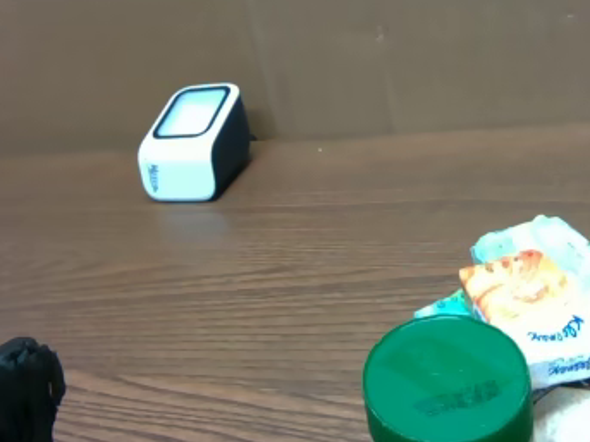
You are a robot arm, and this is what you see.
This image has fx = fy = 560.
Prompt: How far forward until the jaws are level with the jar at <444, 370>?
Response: 9.3 centimetres

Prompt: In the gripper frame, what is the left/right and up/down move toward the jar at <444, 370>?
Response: Right: 3.9 centimetres and down: 9.3 centimetres

